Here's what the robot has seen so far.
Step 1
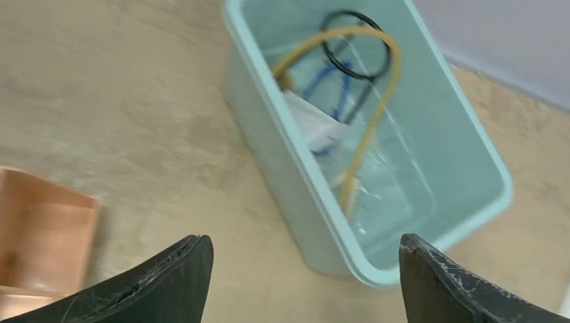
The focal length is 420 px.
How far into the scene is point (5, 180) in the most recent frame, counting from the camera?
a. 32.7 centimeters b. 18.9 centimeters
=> a. 32.7 centimeters
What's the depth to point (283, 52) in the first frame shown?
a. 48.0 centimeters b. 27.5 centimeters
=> a. 48.0 centimeters
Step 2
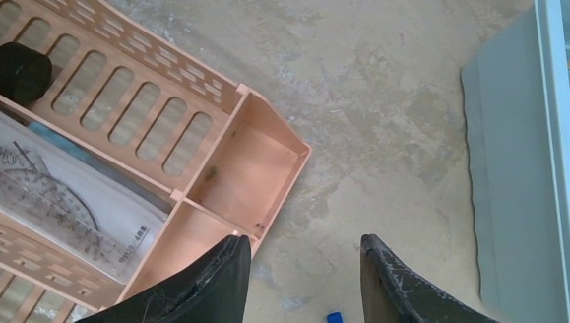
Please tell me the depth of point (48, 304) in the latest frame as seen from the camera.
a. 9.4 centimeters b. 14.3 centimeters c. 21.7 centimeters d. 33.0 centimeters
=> d. 33.0 centimeters
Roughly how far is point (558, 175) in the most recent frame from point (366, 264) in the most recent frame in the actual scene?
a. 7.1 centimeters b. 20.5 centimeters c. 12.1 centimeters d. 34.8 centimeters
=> b. 20.5 centimeters
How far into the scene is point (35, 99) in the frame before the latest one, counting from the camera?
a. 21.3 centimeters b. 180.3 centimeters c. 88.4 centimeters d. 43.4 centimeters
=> d. 43.4 centimeters
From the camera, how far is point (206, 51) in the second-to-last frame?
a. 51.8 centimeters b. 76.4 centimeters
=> a. 51.8 centimeters
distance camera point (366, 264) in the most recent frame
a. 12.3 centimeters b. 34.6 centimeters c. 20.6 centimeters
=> a. 12.3 centimeters
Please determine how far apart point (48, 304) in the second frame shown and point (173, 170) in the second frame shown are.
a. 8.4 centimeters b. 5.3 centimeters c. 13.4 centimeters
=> c. 13.4 centimeters
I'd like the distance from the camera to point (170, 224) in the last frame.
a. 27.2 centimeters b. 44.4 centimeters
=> a. 27.2 centimeters
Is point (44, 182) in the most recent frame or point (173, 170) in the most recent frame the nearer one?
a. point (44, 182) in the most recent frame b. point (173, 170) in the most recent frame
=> a. point (44, 182) in the most recent frame
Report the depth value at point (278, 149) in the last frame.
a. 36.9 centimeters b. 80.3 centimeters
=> a. 36.9 centimeters
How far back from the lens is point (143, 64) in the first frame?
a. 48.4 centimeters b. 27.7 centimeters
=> a. 48.4 centimeters
